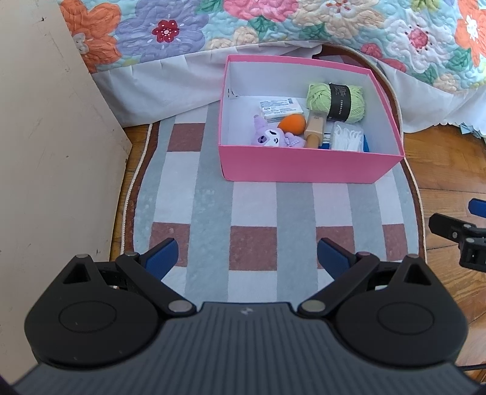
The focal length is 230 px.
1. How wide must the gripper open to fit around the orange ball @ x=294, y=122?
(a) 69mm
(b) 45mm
b
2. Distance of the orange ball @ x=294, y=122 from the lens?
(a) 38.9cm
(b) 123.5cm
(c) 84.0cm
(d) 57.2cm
a
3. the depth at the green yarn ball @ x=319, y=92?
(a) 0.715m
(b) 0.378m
b
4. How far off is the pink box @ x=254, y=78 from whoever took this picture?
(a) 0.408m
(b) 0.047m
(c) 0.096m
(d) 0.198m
a
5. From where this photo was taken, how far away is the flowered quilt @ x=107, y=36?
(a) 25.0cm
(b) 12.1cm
a
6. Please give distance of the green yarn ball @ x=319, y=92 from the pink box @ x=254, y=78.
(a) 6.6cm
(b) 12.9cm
b
